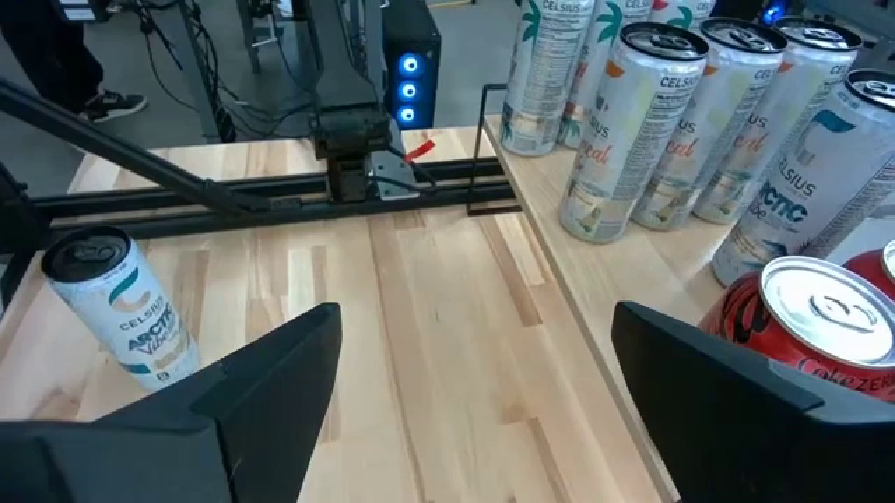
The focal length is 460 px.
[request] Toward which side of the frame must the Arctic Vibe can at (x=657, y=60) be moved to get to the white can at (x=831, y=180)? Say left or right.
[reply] Right.
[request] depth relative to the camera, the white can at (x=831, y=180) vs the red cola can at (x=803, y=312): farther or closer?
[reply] Farther.
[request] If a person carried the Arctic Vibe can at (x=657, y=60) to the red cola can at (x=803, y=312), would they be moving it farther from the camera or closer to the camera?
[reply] Closer.
